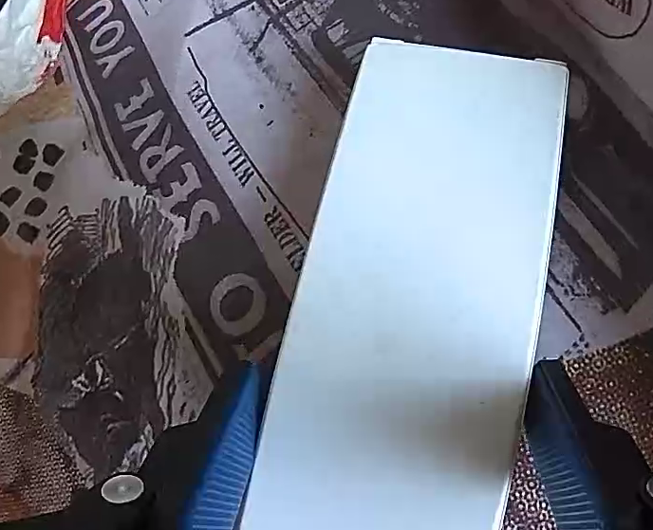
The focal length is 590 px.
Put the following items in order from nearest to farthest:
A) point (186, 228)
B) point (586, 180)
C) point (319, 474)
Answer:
point (319, 474)
point (586, 180)
point (186, 228)

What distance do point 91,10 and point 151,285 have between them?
12.1 centimetres

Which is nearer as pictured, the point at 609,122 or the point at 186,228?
the point at 609,122

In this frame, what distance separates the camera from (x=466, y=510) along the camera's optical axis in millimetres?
98

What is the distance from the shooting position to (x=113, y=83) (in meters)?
0.18

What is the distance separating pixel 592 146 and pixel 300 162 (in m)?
0.07

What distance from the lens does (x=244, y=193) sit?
15.4 cm

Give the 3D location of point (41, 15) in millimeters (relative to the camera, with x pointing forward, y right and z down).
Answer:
(167, -98, -81)

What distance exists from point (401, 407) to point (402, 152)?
5.2 cm

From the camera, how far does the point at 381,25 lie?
160 mm

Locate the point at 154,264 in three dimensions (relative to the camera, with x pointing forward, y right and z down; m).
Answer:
(0.154, -0.047, 0.000)

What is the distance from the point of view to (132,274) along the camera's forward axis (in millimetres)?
155

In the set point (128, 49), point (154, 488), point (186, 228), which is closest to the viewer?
point (154, 488)

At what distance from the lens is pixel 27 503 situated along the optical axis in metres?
0.14

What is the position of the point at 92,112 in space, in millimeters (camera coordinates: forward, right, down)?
(180, -79, -50)

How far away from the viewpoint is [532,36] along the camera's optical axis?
14.5cm

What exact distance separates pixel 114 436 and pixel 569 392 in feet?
0.36

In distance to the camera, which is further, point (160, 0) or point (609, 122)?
point (160, 0)

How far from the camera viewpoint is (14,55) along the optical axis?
0.549 feet

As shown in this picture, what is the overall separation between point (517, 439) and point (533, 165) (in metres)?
0.05

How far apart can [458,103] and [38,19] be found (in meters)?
0.14

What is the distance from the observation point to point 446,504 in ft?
0.33
